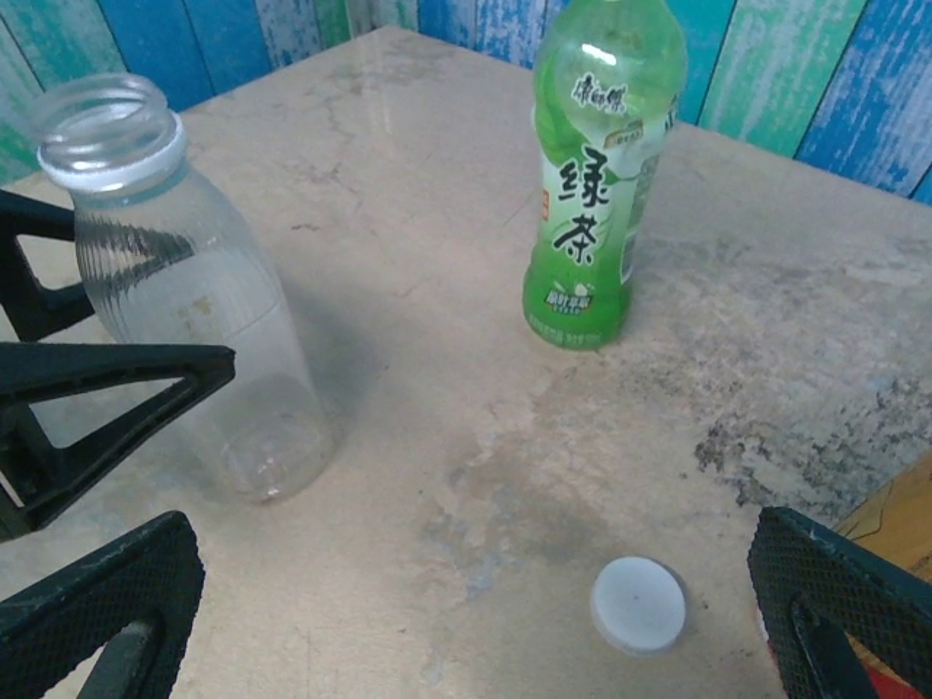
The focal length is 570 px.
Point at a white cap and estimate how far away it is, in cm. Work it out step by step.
Location: (638, 600)
Opposite edges: (637, 558), (637, 654)
Size in the image = 654 - 558 = 96 px
Actual size: about 3.9 cm
Distance from the camera = focal length * actual size / size in the image = 570 * 3.9 / 96 = 23.2 cm
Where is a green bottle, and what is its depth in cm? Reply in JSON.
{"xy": [609, 73], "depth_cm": 22.9}
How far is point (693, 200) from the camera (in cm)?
45.7
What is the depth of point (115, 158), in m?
0.163
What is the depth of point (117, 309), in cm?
19.1
